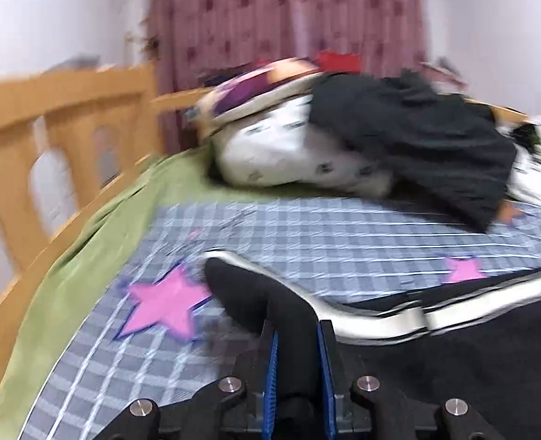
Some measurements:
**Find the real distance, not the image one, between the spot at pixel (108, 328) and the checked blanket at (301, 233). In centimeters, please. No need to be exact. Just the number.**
36

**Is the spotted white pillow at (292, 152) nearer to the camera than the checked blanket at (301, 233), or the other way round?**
checked blanket

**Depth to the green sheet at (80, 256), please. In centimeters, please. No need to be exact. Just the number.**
51

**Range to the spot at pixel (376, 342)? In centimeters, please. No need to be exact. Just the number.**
28

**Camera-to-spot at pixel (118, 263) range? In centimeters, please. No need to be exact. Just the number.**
48

